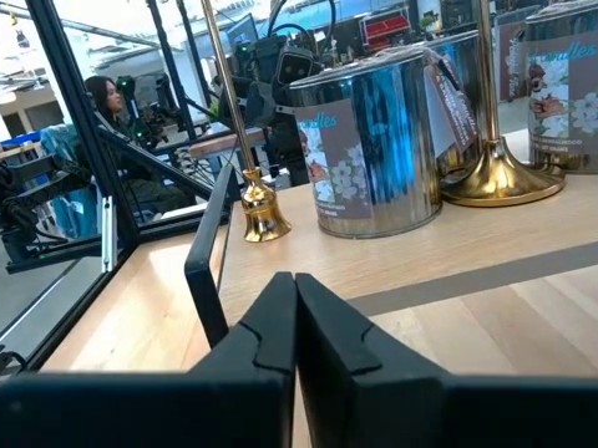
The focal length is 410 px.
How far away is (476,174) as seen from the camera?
0.255 metres

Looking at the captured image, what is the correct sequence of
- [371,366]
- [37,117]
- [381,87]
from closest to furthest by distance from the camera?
1. [371,366]
2. [381,87]
3. [37,117]

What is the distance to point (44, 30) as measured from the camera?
0.630 meters

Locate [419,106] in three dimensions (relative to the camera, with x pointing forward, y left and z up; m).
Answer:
(0.217, -0.062, 0.061)

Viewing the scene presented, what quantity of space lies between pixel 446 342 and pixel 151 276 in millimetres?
443

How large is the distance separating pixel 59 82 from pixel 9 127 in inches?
198.83

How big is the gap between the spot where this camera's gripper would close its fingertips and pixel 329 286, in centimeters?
9.1

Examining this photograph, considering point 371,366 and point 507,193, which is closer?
point 371,366

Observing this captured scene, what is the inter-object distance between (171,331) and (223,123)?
176.8cm

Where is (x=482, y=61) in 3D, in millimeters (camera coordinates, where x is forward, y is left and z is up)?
(253, -110, 98)

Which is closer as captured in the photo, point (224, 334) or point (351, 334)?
point (351, 334)

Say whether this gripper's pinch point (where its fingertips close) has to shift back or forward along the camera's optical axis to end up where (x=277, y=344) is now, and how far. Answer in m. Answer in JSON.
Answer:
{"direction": "back", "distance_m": 0.042}

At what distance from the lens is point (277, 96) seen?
528mm

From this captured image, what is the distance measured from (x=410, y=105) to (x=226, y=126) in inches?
78.00

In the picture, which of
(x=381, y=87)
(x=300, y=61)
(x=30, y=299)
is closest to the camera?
(x=381, y=87)

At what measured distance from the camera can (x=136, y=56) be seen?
446.5 cm

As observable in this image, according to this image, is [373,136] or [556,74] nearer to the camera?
[373,136]

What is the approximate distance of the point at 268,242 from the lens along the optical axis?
25.9 cm

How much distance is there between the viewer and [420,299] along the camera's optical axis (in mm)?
201

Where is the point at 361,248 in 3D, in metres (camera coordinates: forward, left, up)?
(0.230, -0.034, -0.013)

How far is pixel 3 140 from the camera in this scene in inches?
177.77

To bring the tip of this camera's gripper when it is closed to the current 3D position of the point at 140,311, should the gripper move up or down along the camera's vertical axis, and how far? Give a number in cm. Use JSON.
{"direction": "down", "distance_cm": 9.8}

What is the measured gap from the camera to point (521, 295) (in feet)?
1.282

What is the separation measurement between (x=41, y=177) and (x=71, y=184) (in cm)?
6.8

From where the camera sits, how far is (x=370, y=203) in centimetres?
23.0

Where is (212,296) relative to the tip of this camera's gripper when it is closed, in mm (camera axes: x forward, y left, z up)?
(59, 36, -13)
